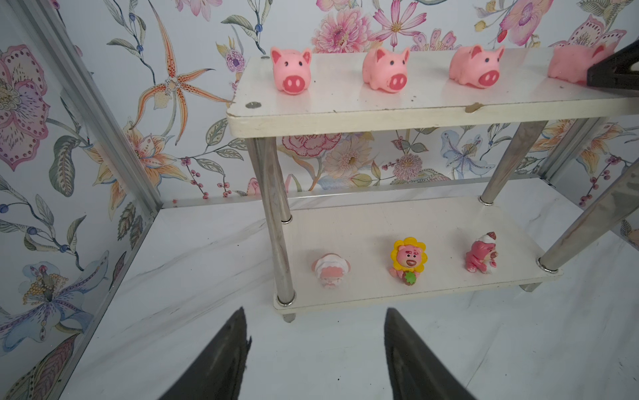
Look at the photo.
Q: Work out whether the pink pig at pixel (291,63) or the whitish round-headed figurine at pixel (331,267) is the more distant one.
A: the whitish round-headed figurine
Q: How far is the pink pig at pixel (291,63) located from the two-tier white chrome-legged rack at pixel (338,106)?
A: approx. 5 cm
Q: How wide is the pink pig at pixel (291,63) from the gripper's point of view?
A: approx. 3 cm
